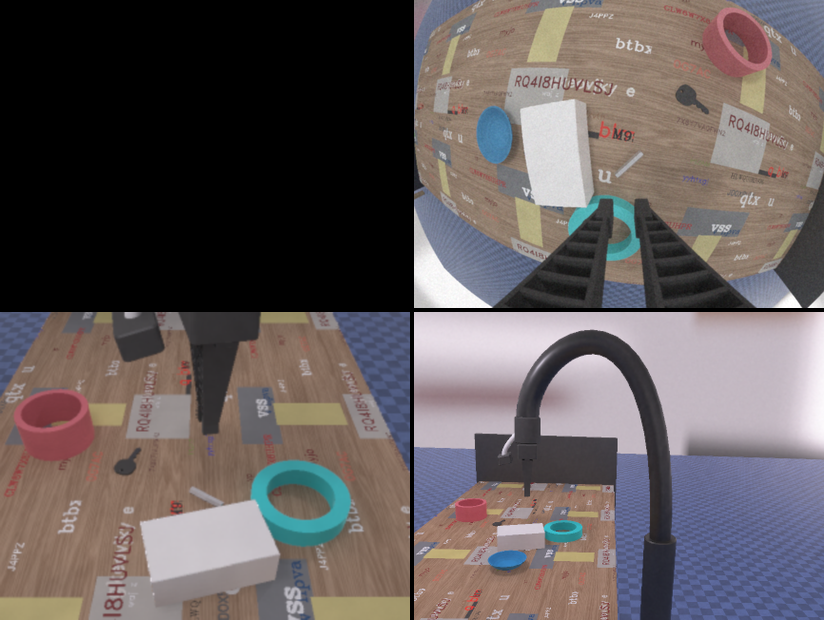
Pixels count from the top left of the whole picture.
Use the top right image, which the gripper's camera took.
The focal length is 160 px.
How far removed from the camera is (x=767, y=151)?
19.2 centimetres

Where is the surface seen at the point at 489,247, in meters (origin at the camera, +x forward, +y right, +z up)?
(1.126, -1.352, -0.954)

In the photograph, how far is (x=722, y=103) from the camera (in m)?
0.186

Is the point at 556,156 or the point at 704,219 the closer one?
the point at 556,156

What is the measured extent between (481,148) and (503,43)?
0.597 feet

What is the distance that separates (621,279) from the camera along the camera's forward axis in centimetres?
26.2

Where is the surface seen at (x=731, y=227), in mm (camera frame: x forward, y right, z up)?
(223, 202, -132)

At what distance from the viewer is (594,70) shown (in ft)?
0.626

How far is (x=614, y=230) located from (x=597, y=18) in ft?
1.038

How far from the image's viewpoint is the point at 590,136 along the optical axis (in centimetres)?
20.9

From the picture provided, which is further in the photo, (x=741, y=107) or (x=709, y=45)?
(x=741, y=107)

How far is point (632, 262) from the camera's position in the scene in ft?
0.814

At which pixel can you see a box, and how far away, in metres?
(558, 154), 0.169 metres

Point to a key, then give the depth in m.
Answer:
(689, 97), 0.186 m

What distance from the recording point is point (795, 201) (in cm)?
20.5

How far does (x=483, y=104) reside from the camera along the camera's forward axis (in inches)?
8.25

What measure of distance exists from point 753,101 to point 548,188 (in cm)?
31.2

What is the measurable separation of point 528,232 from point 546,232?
1.64 inches

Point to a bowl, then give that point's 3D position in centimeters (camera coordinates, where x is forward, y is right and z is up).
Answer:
(494, 134), at (21.4, -20.5, 3.2)
